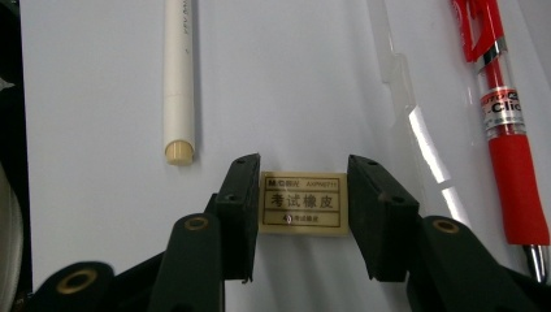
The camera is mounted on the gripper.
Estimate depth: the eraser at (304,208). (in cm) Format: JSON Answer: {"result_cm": 8.5}
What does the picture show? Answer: A black gripper is around a small tan eraser with Chinese writing on a white surface, with a red pen and a white pen-like stick nearby.
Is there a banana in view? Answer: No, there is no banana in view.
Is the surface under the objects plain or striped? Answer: Plain.
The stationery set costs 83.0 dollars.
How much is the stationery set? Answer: 83.0 dollars
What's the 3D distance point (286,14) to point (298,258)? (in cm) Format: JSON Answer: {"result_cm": 11.5}
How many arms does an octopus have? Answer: An octopus has eight arms.
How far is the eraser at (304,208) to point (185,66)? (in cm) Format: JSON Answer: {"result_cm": 8.6}
